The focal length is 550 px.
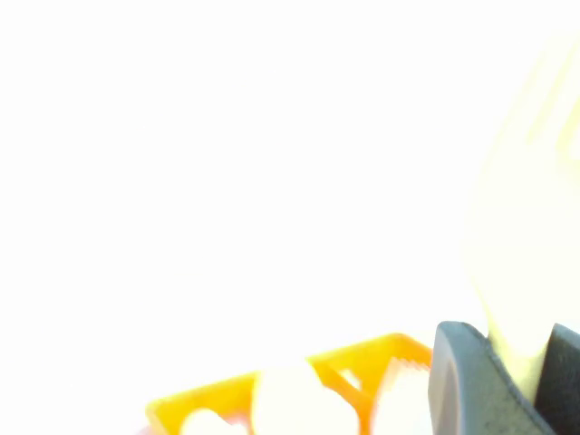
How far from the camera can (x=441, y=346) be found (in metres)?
0.106

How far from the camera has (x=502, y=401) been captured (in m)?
0.081

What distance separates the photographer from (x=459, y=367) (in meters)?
0.091

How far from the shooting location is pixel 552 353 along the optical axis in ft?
0.336

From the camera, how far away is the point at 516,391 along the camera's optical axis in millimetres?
85

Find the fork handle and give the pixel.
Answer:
[526,350]

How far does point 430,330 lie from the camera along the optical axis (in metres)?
0.555

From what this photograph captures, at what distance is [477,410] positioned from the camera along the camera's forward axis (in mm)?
79

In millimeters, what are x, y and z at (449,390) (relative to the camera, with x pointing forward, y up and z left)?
(96, -29, -28)

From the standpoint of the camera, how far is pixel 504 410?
7.9cm
